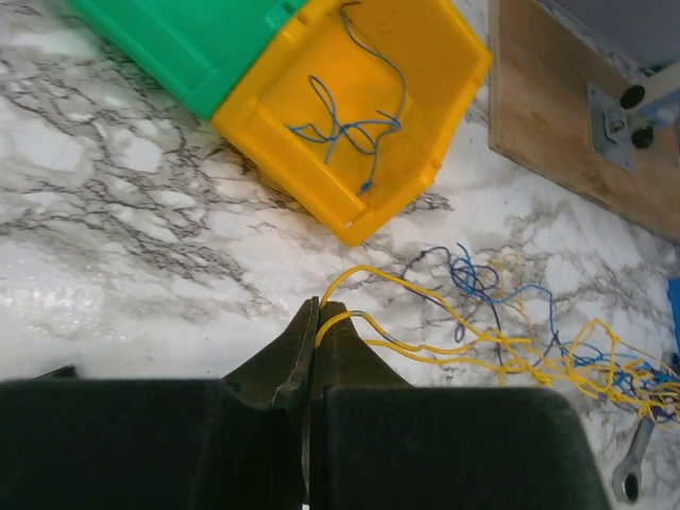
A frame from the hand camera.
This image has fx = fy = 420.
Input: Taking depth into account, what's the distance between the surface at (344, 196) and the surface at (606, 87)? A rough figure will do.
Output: 50 cm
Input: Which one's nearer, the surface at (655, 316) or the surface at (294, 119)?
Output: the surface at (294, 119)
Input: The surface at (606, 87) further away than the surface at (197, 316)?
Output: yes
